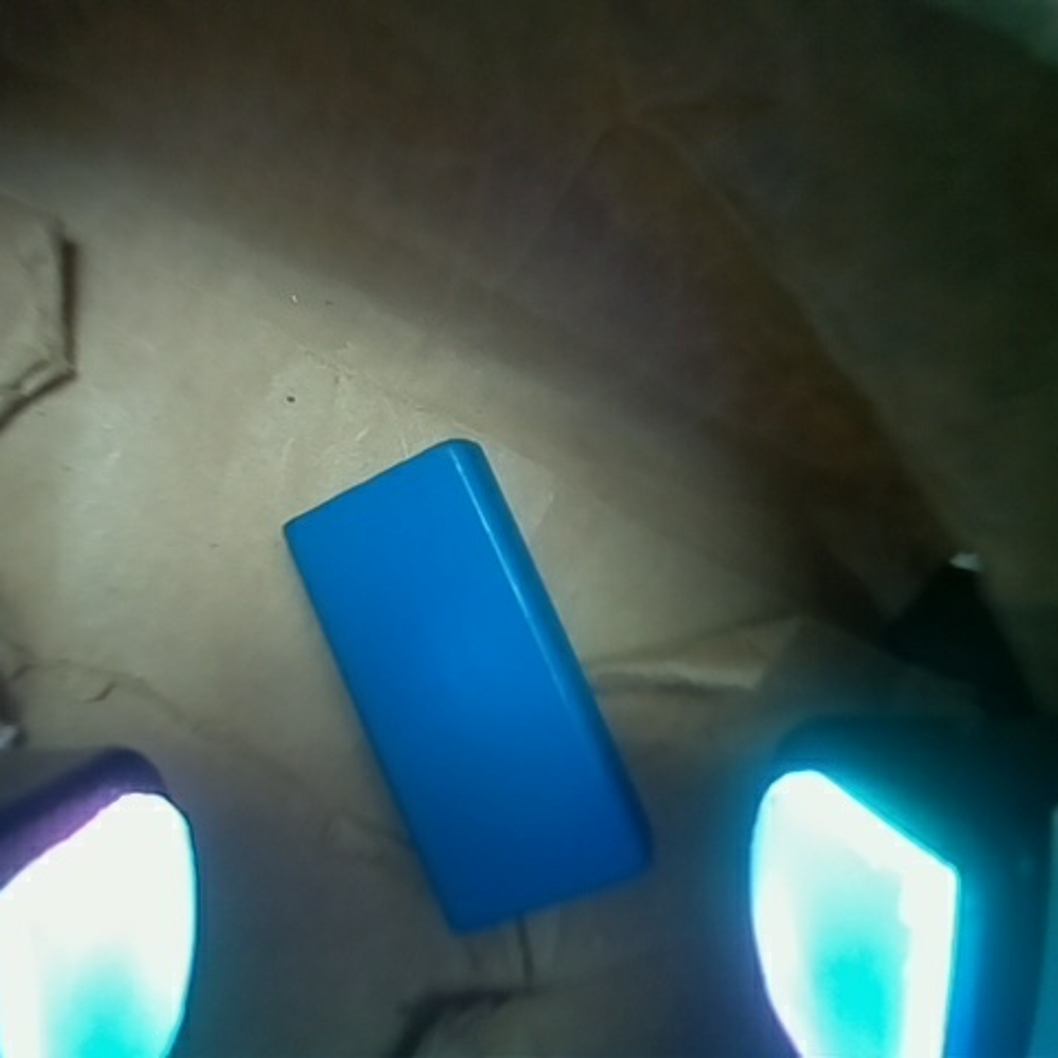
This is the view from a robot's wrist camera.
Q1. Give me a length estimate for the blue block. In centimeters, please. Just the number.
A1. 6.3

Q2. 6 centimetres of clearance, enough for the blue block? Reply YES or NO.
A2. YES.

